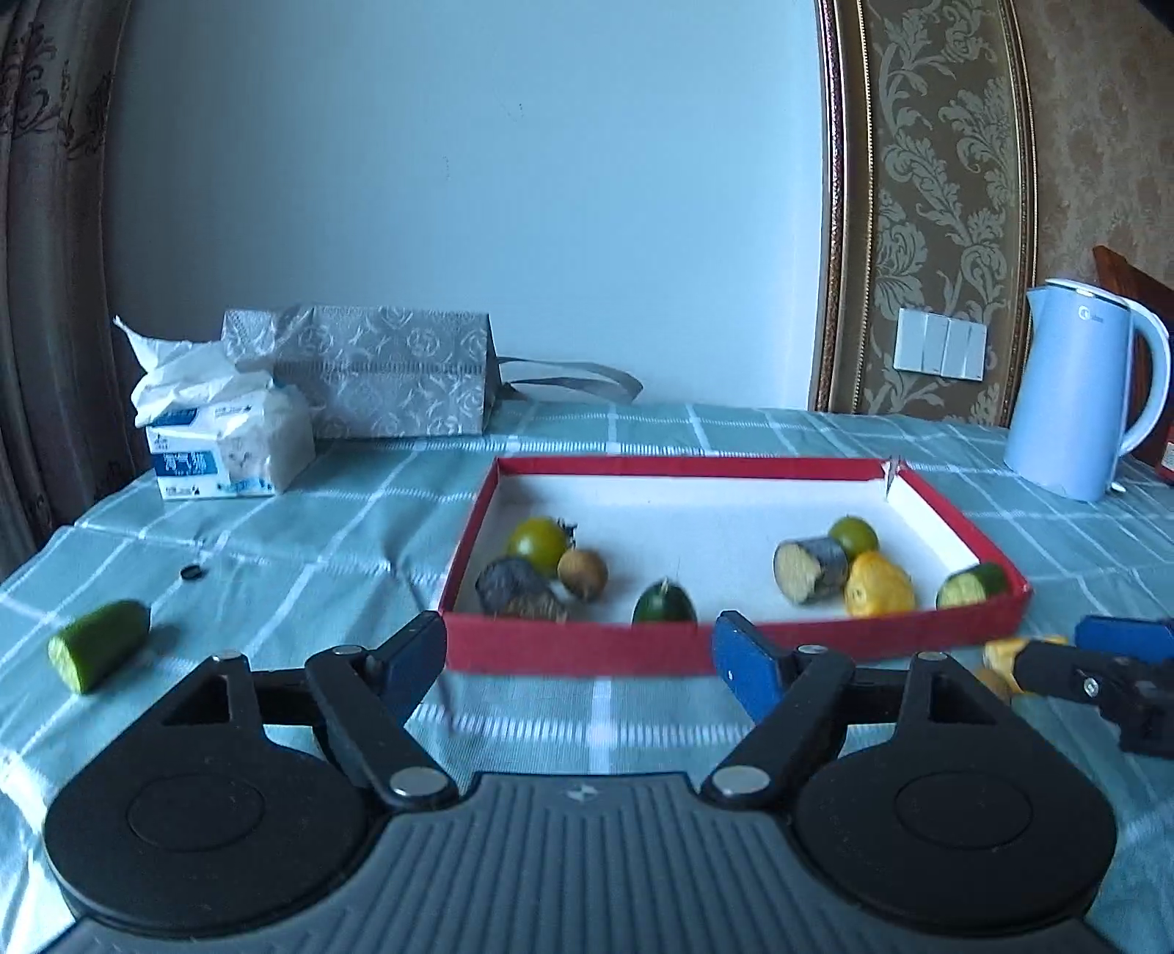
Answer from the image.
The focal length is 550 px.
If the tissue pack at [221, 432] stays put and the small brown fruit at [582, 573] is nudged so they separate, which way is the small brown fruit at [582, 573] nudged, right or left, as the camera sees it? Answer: right
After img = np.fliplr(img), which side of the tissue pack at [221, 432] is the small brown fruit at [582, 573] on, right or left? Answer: left
